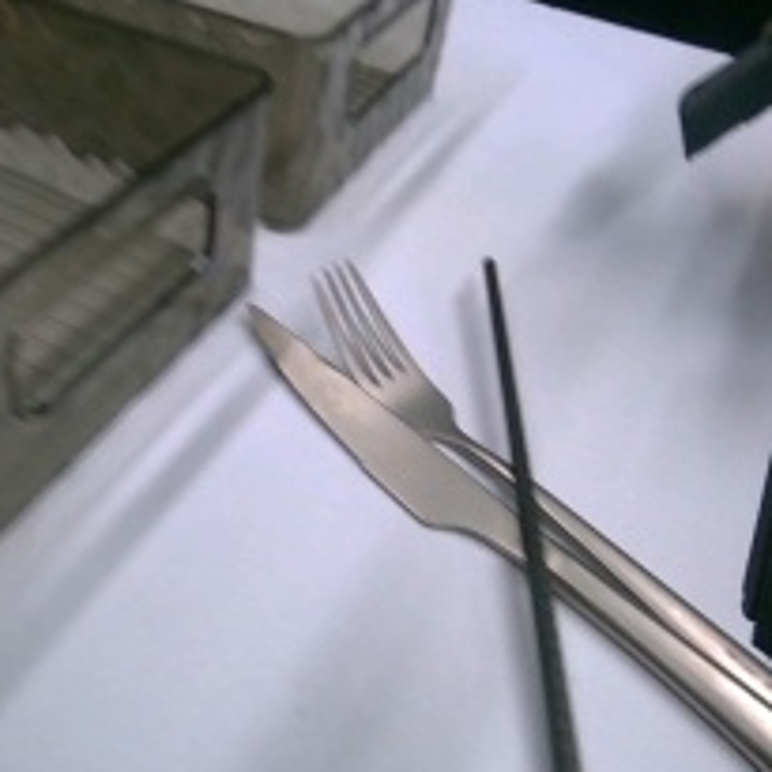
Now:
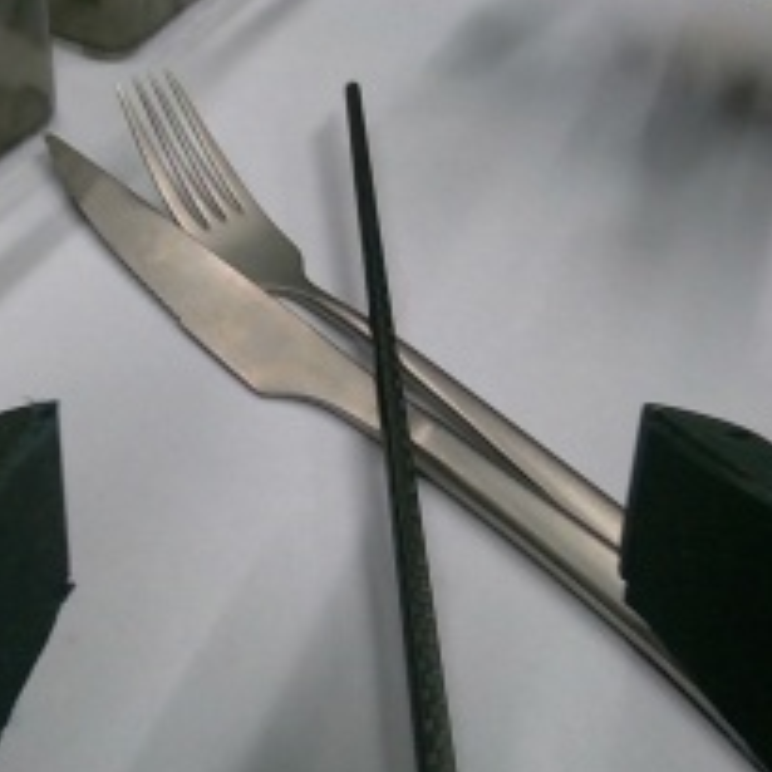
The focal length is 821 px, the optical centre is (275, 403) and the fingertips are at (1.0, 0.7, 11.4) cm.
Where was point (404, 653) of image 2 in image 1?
[548, 742]
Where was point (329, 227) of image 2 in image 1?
[473, 382]
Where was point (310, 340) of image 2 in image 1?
[464, 482]
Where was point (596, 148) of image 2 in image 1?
[696, 305]
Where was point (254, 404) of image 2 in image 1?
[422, 534]
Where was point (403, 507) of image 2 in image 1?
[543, 622]
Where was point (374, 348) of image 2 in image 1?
[515, 490]
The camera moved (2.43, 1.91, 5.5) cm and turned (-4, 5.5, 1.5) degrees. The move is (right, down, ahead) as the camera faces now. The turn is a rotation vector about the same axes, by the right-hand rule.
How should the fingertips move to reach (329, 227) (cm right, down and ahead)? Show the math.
Same point in image 1: (473, 382)
Lens distortion: small
With the camera's turn undone = (473, 382) rotated by (4, -5.5, -1.5) degrees = (391, 321)
Parallax in y = 321 - 227 = 94 px
Pixels from centre = 321 - 403 = -82 px
Depth = (focal length × move down - pixels from centre × move ahead) / parallax = (821 × 1.91 - (-82) × 5.5) / 94 = (1568.11 - (-451)) / 94 = 2019.11 / 94 = 21.5 cm
Right of the camera = (x - centre x) × depth / focal length = (329 - 275) × 21.5 / 821 = 1.4 cm
Down from the camera = (y - centre y) × depth / focal length = (227 - 403) × 21.5 / 821 = -4.6 cm
From the fingertips = (right, down, depth) - fingertips = (1.4, -4.6, 21.5) - (1.0, 0.7, 11.4) = (0.4, -5.3, 10.1) cm
Between the fingers? no
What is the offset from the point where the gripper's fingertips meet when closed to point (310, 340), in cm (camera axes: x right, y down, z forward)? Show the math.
Same point in image 1: (464, 482)
Lens distortion: small
With the camera's turn undone = (464, 482) rotated by (4, -5.5, -1.5) degrees = (383, 420)
Parallax in y = 420 - 340 = 80 px
Pixels from centre = 420 - 403 = 17 px
Depth = (focal length × move down - pixels from centre × move ahead) / parallax = (821 × 1.91 - 17 × 5.5) / 80 = (1568.11 - 93.5) / 80 = 1474.61 / 80 = 18.4 cm
Right of the camera = (x - centre x) × depth / focal length = (310 - 275) × 18.4 / 821 = 0.8 cm
Down from the camera = (y - centre y) × depth / focal length = (340 - 403) × 18.4 / 821 = -1.4 cm
From the fingertips = (right, down, depth) - fingertips = (0.8, -1.4, 18.4) - (1.0, 0.7, 11.4) = (-0.2, -2.1, 7.0) cm
Between the fingers? no
